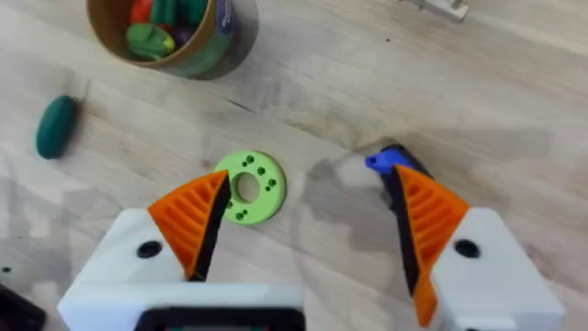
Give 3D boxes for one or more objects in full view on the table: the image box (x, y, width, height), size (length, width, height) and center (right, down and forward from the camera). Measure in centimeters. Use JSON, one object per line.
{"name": "green ring with holes", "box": [215, 151, 72, 74], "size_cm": [8.5, 7.8, 2.1], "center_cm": [-4.6, 2.5, 40.4]}
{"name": "dark green oval object", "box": [37, 96, 41, 63], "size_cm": [8.5, 3.2, 3.2], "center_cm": [-31.2, -5.0, 45.4]}

